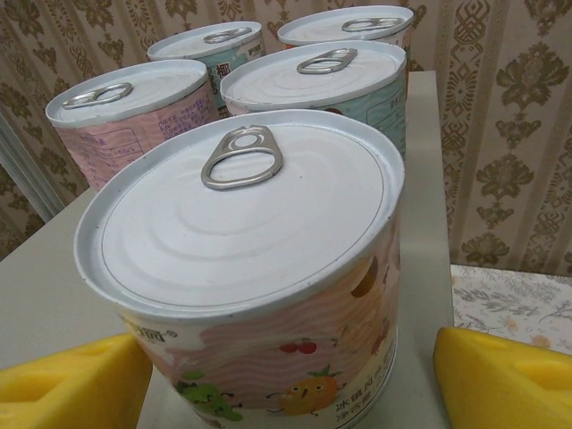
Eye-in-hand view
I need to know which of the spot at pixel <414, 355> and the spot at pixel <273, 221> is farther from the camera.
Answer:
the spot at pixel <414, 355>
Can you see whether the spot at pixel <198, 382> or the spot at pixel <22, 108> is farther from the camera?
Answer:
The spot at pixel <22, 108> is further away.
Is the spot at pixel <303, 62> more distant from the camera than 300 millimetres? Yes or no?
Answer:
No.
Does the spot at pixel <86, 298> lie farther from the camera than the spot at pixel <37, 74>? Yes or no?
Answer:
No.
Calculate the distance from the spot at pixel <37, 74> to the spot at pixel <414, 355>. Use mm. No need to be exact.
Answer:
About 752 millimetres.
